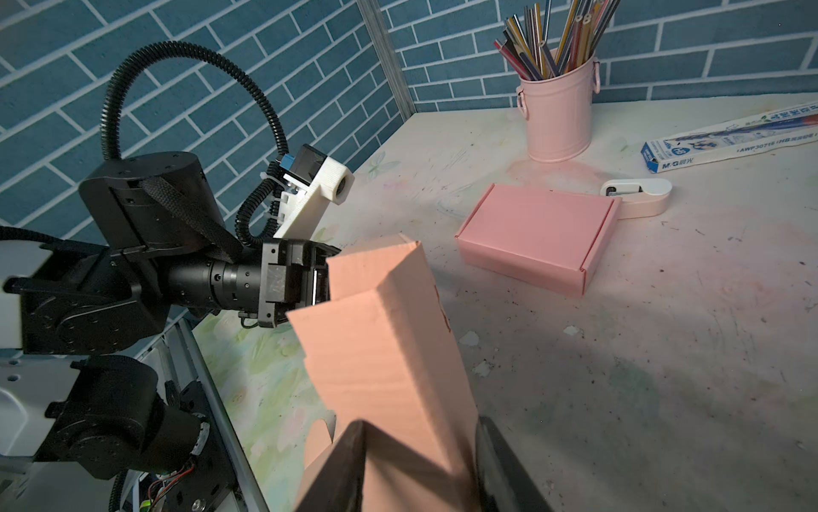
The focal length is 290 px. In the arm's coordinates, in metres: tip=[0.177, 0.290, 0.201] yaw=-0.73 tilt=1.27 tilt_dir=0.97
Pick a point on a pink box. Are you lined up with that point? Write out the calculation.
Pink box: pixel (535, 235)
Going straight down, the gripper lands at: (413, 433)
Error right in the picture ≈ 0.088 m
Error up in the picture ≈ 0.217 m
Picture right, in the arm's axes = (cos(yaw), sin(yaw)) = (cos(-0.73), sin(-0.73)) = (0.745, -0.667)
Picture up, in the arm's axes = (-sin(yaw), cos(yaw)) = (0.667, 0.745)
Move = error right × picture right + error up × picture up = 0.088 × (0.745, -0.667) + 0.217 × (0.667, 0.745) = (0.210, 0.103) m
New position = tip + move = (0.177, 0.290) + (0.210, 0.103) = (0.387, 0.393) m
Length of the move = √(0.210² + 0.103²) = 0.234 m
Lined up (within 0.02 m)? 0.234 ≥ 0.02, so no
